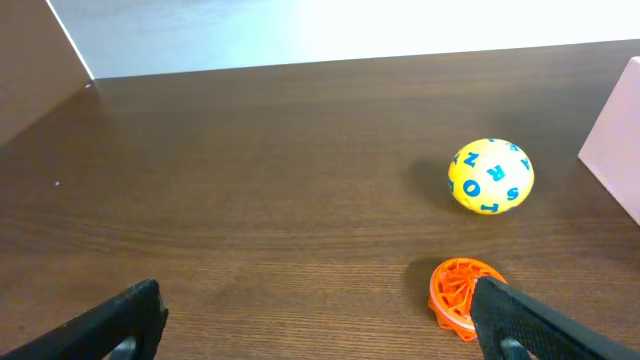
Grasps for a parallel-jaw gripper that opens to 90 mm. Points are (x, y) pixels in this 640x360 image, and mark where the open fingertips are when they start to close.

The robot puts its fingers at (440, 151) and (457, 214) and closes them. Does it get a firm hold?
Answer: No

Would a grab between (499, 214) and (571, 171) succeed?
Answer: No

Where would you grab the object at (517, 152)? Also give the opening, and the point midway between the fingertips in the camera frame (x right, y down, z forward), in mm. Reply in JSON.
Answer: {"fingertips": [[439, 174], [539, 190]], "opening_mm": 78, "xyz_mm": [140, 1, 274]}

